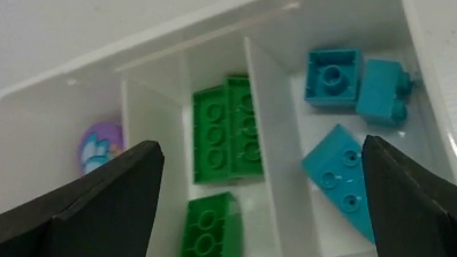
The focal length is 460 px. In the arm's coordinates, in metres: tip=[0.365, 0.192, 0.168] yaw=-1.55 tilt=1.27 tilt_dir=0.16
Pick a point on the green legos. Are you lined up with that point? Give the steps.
Green legos: pixel (220, 157)
Going straight down, the gripper lands at: (343, 189)
Error right in the image ≈ -0.089 m
Error up in the image ≈ 0.031 m
Image right, in the arm's axes = (cos(yaw), sin(yaw)) = (cos(-1.55), sin(-1.55)) = (0.021, -1.000)
Image up, in the arm's axes = (-sin(yaw), cos(yaw)) = (1.000, 0.021)
Move = error right × image right + error up × image up = -0.089 × (0.021, -1.000) + 0.031 × (1.000, 0.021) = (0.029, 0.090) m
Target = tip + move = (0.365, 0.192) + (0.029, 0.090) = (0.394, 0.282) m
Length of the move = √(0.029² + 0.090²) = 0.095 m
Lined up (within 0.02 m)? 0.095 ≥ 0.02, so no
